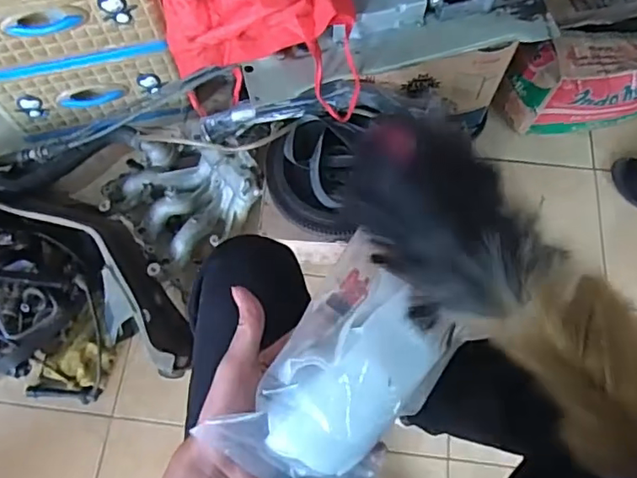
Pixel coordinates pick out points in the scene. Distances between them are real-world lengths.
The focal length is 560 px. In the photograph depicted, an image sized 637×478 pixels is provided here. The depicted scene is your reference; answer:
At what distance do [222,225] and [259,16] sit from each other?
0.40 m

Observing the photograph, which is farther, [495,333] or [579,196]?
[579,196]

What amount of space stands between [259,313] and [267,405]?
0.206ft

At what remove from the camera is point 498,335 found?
14.78 inches

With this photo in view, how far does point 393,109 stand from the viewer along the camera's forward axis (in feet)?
3.31

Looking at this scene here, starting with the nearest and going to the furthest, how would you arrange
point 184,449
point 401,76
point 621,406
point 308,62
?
point 621,406
point 184,449
point 308,62
point 401,76

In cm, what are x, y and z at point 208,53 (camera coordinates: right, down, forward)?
(-18.7, -31.7, 93.2)

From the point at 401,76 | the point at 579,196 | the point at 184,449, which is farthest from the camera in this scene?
the point at 579,196

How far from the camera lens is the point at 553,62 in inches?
39.73

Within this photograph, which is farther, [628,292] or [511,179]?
[511,179]

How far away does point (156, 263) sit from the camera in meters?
1.02

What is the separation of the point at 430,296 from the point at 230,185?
0.70 metres

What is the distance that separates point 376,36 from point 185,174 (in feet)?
1.46

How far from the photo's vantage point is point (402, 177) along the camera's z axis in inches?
15.64

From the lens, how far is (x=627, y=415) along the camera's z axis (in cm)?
34.2

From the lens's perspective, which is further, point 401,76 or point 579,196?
point 579,196

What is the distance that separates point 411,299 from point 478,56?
0.73 m

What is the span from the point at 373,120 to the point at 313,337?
0.67 meters

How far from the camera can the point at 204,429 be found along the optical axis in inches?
15.39

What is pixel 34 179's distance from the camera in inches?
42.53

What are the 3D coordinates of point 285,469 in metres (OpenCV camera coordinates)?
(-0.023, 0.160, 0.404)

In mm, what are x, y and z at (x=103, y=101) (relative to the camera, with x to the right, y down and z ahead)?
(-442, -283, 1132)

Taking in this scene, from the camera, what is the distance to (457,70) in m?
1.01
